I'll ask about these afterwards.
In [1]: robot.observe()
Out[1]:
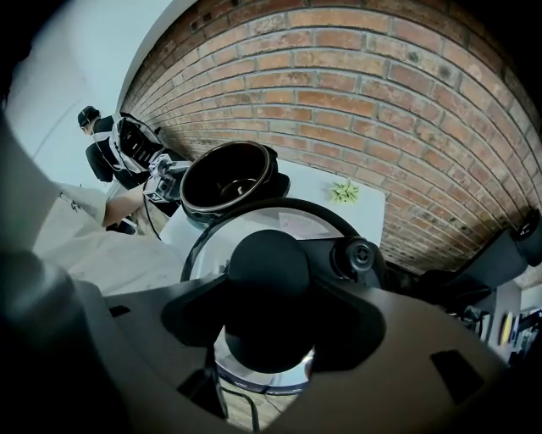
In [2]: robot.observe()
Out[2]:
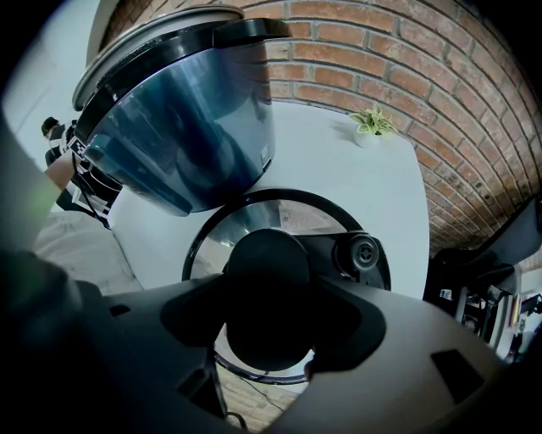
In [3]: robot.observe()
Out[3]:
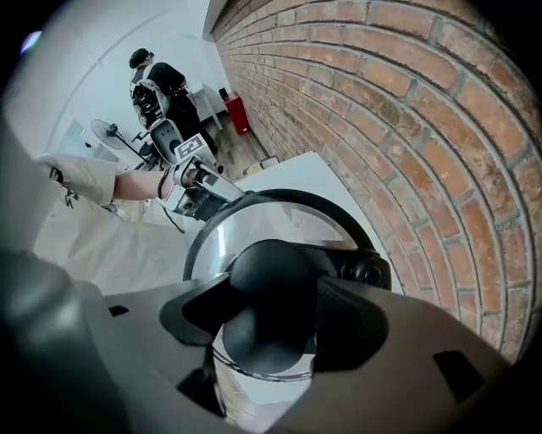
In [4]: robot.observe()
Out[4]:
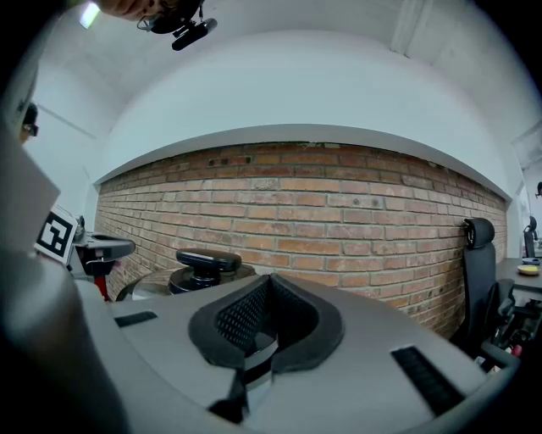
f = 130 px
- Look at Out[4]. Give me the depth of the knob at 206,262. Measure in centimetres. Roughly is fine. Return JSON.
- {"answer_cm": 14}
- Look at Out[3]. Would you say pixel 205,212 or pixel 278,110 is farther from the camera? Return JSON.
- {"answer": "pixel 278,110"}
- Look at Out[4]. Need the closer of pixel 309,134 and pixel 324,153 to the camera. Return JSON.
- {"answer": "pixel 309,134"}
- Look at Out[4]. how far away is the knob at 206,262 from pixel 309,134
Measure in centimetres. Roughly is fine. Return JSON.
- {"answer_cm": 49}
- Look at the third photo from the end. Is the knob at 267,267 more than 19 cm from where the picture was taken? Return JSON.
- {"answer": false}
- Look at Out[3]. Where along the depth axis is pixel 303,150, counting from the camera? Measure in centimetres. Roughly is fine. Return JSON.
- {"answer_cm": 57}
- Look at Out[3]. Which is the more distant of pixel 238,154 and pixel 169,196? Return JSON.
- {"answer": "pixel 238,154"}
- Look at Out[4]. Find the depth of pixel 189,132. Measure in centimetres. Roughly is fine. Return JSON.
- {"answer_cm": 44}
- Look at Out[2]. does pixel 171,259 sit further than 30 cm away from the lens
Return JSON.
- {"answer": false}
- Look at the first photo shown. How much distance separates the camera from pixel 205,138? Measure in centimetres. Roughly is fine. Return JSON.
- {"answer_cm": 70}
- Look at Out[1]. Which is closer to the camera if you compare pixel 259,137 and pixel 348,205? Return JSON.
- {"answer": "pixel 348,205"}
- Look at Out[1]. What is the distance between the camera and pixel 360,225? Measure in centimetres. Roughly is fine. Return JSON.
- {"answer_cm": 36}
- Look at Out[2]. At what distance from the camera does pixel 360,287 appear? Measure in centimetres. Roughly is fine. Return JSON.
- {"answer_cm": 7}
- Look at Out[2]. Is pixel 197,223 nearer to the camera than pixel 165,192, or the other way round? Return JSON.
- {"answer": "pixel 165,192"}
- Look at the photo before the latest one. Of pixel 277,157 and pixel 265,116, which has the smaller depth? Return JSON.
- {"answer": "pixel 265,116"}
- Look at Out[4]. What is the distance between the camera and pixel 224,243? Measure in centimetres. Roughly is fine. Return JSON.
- {"answer_cm": 49}
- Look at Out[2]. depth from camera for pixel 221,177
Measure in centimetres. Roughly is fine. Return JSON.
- {"answer_cm": 14}
